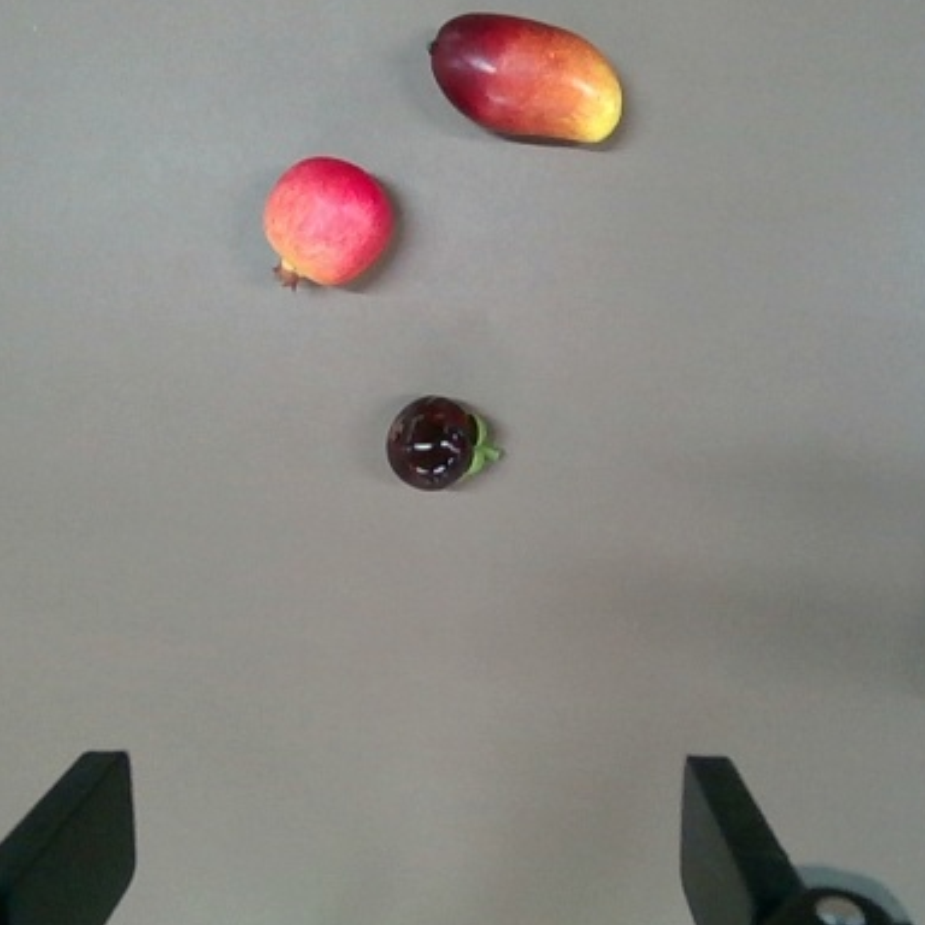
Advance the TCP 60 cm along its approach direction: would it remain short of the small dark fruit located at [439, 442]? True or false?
false
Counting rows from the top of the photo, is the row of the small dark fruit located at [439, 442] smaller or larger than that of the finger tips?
smaller
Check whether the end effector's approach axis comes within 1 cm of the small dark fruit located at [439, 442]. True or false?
false
